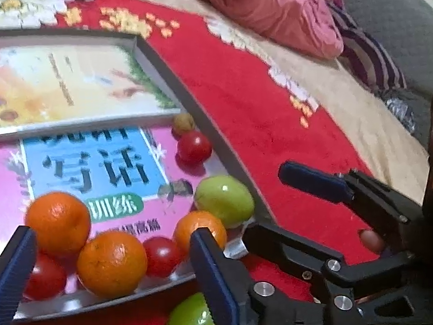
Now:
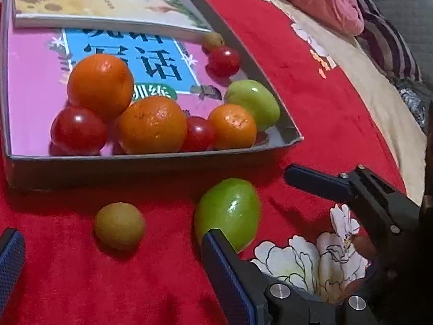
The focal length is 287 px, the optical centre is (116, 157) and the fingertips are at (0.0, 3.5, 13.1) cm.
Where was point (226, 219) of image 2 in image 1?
out of view
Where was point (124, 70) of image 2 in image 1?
[77, 208]
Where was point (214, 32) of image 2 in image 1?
[184, 111]
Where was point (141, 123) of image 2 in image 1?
[97, 272]
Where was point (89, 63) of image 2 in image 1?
[42, 207]
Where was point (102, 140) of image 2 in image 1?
[64, 281]
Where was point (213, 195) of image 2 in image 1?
[183, 311]
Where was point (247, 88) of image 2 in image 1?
[218, 187]
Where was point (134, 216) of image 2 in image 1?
out of view
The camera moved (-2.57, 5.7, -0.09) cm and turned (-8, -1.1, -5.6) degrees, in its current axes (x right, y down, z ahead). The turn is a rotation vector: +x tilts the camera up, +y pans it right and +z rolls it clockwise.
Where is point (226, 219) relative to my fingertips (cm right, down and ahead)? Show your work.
Match in image 1: out of view, so can't triangulate
Depth by eye ≈ 15.5 cm
Right of the camera ≈ 6.4 cm
Down from the camera ≈ 3.6 cm
Offset = (right, down, depth) - fingertips = (6.4, 3.6, 15.5) - (0.0, 3.5, 13.1) = (6.4, 0.1, 2.4) cm
Between the fingers? no
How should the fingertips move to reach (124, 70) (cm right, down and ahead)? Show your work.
Match in image 1: (77, 208)
Lens distortion: small
Corrected for the turn = (77, 208) rotated by (8, 1.1, 5.6) degrees = (80, 164)
Shift in y = 164 - 70 = 94 px
Pixels from centre = 164 - 157 = 7 px
Depth = (focal length × move down - pixels from centre × move ahead) / shift = (287 × 5.7 - 7 × (-0.09)) / 94 = (1635.9 - (-0.63)) / 94 = 1636.53 / 94 = 17.4 cm
Right of the camera = (x - centre x) × depth / focal length = (124 - 116) × 17.4 / 287 = 0.5 cm
Down from the camera = (y - centre y) × depth / focal length = (70 - 157) × 17.4 / 287 = -5.3 cm
Offset = (right, down, depth) - fingertips = (0.5, -5.3, 17.4) - (0.0, 3.5, 13.1) = (0.5, -8.8, 4.3) cm
Between the fingers? no
